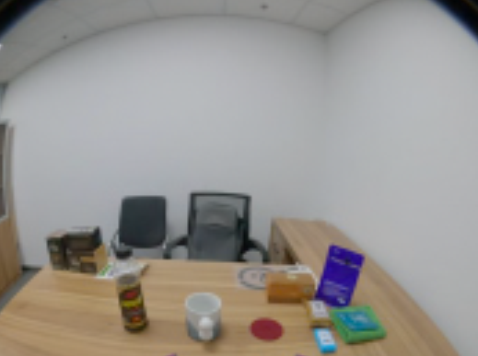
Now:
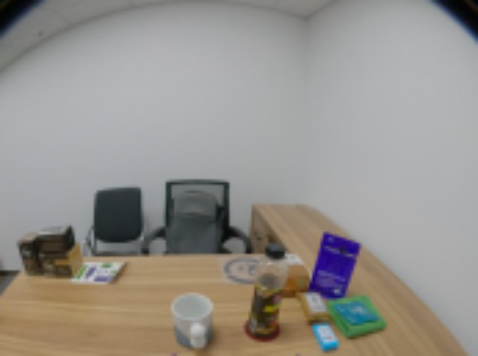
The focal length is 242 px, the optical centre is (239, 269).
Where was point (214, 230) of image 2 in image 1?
[233, 241]
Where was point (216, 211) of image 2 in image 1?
[237, 222]
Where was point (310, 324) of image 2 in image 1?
[312, 328]
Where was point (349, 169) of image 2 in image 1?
[364, 186]
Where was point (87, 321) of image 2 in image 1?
[107, 312]
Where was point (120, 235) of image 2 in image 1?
[144, 241]
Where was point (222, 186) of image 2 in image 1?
[243, 199]
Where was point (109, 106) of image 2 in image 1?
[136, 116]
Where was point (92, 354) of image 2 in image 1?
[110, 340]
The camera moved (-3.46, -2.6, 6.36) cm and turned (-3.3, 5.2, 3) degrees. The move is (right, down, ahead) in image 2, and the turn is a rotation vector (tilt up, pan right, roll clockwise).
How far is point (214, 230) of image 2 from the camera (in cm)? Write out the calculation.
In image 1: (233, 241)
Lens distortion: small
With the camera's turn undone = (233, 241) rotated by (3.3, -5.2, -3) degrees = (209, 227)
Disparity in x = 209 - 214 = -5 px, too small to triangulate
Estimated depth ≈ 145.4 cm
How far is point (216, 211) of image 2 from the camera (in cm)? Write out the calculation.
In image 1: (237, 222)
Lens distortion: small
With the camera's turn undone = (237, 222) rotated by (3.3, -5.2, -3) degrees = (212, 208)
Disparity in x = 212 - 216 = -4 px, too small to triangulate
Estimated depth ≈ 144.9 cm
